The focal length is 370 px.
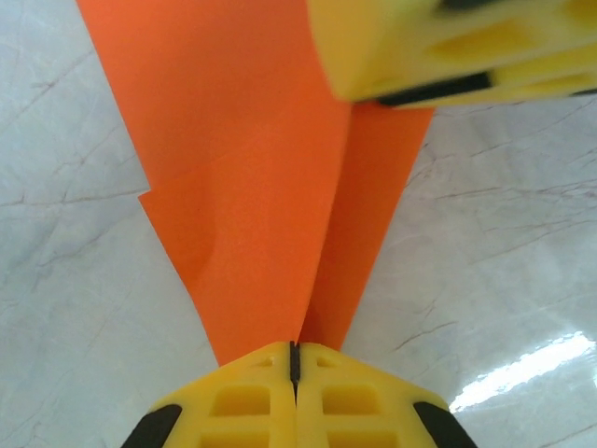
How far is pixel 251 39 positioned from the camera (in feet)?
0.366

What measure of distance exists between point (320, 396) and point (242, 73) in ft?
0.301

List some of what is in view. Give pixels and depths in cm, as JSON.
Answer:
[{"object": "paper", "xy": [260, 187], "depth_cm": 10.8}]

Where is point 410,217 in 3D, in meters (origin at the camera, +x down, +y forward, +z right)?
(-0.002, 0.103, 0.033)

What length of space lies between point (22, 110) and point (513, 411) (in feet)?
0.570

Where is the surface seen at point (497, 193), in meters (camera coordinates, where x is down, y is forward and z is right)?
(-0.009, 0.100, 0.056)

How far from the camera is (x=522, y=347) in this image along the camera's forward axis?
9.6 cm

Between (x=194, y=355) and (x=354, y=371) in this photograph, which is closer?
(x=354, y=371)

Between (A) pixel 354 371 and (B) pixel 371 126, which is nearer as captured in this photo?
(A) pixel 354 371

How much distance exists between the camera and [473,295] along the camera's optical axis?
0.324 ft

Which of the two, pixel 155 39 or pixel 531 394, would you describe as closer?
pixel 531 394

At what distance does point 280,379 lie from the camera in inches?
2.79

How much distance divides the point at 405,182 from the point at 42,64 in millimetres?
124

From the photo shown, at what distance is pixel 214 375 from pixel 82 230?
71 mm

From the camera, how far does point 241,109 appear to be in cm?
11.1

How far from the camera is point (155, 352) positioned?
4.26 inches

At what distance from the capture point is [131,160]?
0.114 m

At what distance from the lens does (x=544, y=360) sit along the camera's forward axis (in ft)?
0.312
